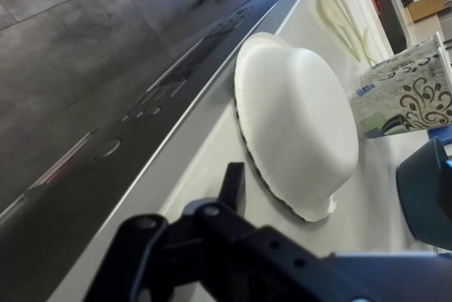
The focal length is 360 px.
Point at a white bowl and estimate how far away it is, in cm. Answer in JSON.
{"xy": [294, 111], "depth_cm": 22.9}
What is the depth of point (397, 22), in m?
1.215
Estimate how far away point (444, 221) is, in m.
0.472
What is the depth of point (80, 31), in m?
1.070
